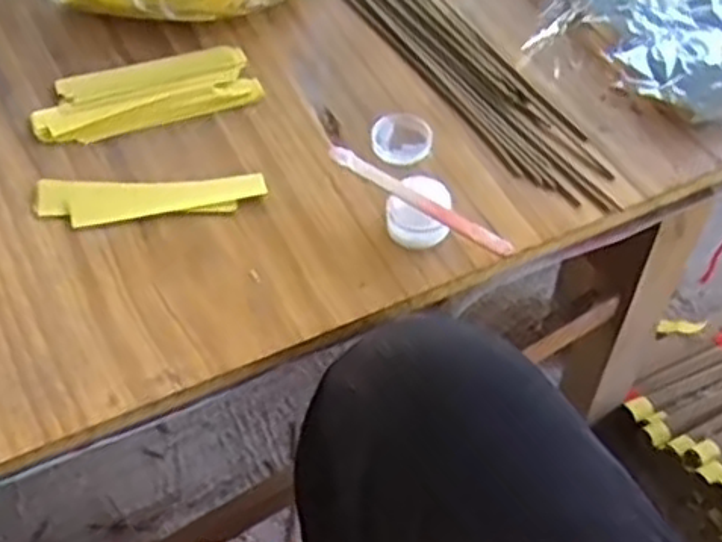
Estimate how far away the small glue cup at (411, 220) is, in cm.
51.2
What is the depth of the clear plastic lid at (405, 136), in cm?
56.0
